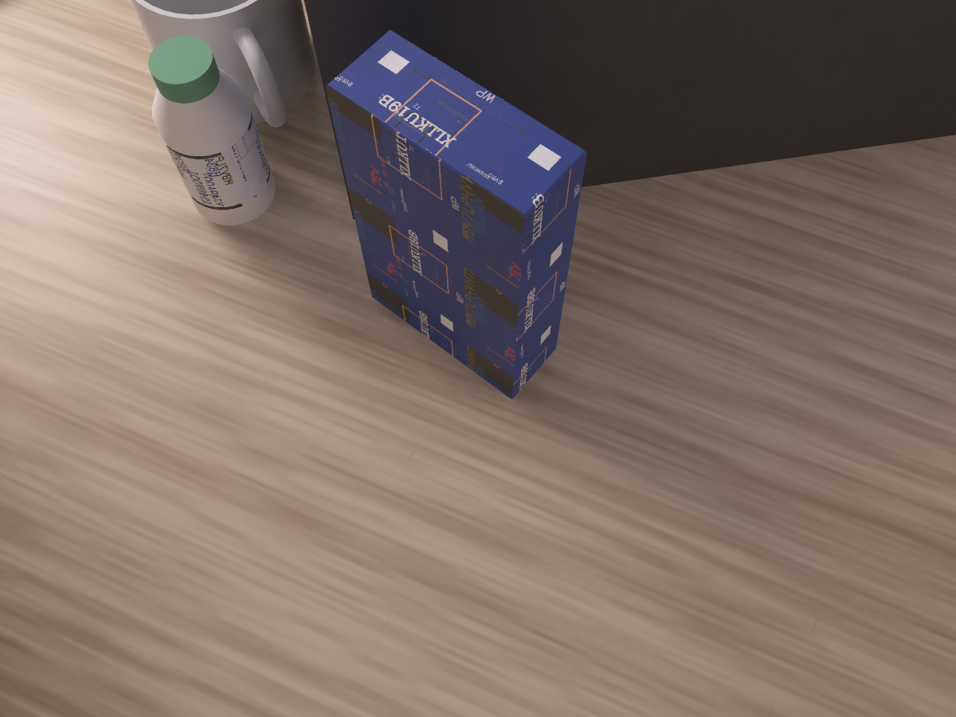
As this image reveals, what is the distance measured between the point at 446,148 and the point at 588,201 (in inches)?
7.87

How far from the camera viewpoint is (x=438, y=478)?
1.466 feet

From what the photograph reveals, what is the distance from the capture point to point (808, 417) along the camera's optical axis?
46.0 cm

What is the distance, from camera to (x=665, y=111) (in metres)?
0.474

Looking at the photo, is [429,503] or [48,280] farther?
[48,280]

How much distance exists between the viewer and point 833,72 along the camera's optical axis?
46.7 cm

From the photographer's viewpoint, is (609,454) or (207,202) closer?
(609,454)

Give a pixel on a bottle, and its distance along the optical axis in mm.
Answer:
(209, 132), 446 mm

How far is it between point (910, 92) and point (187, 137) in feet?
1.240

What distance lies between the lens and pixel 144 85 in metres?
0.556

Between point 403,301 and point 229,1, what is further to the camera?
point 229,1

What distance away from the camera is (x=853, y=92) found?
485 mm

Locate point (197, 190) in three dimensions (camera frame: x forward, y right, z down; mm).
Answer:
(485, -148, -89)

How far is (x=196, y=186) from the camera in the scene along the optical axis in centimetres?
48.3

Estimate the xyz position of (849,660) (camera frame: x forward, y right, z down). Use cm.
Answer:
(40.9, 16.6, 13.5)

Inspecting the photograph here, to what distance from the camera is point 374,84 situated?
0.345 meters

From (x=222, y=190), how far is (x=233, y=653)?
0.766 feet

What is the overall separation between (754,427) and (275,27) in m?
0.328
